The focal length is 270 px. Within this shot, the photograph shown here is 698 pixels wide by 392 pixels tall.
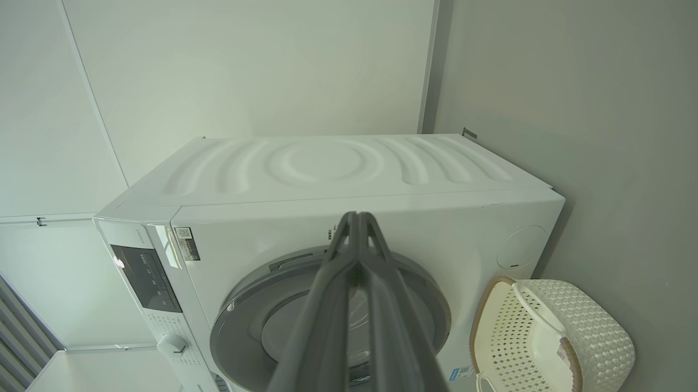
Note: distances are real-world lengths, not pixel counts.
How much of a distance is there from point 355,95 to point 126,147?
0.70m

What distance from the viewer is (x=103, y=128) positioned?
754 millimetres

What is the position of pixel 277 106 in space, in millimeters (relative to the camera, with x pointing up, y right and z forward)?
(265, -208, 806)

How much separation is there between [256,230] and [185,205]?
106 mm

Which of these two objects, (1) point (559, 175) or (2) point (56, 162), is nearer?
(1) point (559, 175)

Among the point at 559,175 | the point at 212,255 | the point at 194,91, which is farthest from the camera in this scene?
the point at 194,91

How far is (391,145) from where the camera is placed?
22.92 inches

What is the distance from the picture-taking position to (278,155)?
1.676ft

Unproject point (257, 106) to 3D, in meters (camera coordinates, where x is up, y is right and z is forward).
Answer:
(0.263, -0.266, 0.798)

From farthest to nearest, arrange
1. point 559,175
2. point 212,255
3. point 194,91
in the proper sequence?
point 194,91 > point 559,175 > point 212,255

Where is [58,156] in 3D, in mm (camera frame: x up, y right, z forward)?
(116, -864, 768)

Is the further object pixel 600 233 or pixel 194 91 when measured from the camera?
pixel 194 91

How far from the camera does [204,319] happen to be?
1.358ft

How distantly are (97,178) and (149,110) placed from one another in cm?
28.6

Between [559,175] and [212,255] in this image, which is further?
[559,175]

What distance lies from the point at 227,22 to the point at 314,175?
1.792 feet

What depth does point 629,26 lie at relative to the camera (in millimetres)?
329

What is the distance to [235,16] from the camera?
2.252 feet

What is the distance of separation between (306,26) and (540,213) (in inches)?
27.76

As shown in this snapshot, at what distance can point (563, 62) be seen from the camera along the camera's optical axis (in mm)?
428

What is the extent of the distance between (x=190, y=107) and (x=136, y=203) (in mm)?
516

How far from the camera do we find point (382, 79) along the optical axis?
806mm

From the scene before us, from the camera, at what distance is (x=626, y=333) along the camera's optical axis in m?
0.37
